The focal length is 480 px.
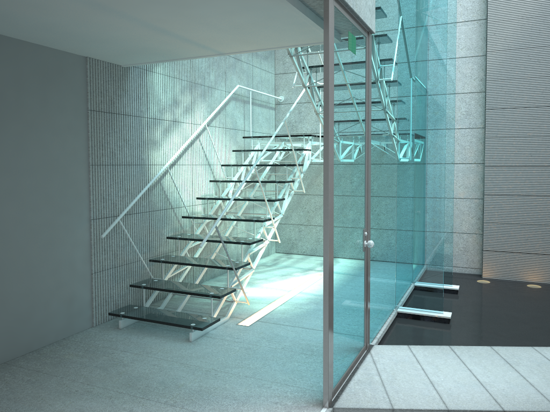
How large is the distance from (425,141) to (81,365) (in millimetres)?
2947

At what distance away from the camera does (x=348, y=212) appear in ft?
8.72

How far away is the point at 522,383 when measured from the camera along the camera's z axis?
2.62m

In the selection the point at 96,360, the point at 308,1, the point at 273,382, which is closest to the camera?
the point at 308,1

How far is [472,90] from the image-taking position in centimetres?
541

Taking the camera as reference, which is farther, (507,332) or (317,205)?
(317,205)

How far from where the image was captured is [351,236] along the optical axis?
2.72 m

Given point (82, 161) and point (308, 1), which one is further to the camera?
point (82, 161)

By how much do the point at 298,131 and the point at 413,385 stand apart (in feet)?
13.7

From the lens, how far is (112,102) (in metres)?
3.70

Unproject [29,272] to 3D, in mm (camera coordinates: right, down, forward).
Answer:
(-1585, 535, 3077)

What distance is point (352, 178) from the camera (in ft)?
8.95

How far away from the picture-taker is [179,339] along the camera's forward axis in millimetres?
3308

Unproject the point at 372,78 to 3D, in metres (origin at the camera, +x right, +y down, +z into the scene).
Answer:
(0.64, -0.73, 3.11)

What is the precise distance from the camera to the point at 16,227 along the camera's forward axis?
2.99 metres

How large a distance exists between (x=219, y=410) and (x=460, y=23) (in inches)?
193

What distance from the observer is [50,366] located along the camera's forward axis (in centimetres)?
287

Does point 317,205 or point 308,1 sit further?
point 317,205

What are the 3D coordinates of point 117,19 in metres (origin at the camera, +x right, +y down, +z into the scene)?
(-0.86, -0.92, 2.58)

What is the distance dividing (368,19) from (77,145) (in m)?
2.17

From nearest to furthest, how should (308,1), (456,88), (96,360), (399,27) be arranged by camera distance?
(308,1)
(96,360)
(399,27)
(456,88)

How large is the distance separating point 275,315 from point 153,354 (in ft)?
3.60

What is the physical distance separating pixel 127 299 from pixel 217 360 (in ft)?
4.22
